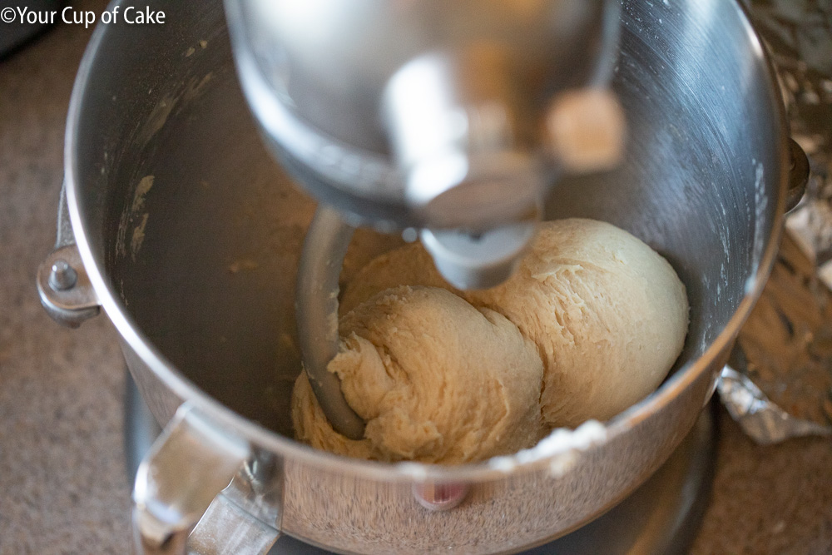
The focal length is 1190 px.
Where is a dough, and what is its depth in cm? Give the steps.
Pixel: (572, 314)
Endpoints: (375, 259), (682, 344)
Span in the image = √((682 − 375)² + (344 − 259)²) = 319 px
Real span ≈ 12.5 cm
Distance = focal length × real span ÷ span in the image = 1190 × 12.5 ÷ 319 = 46.6 cm
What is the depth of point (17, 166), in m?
0.591
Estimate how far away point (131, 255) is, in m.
0.447
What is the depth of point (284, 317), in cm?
52.5
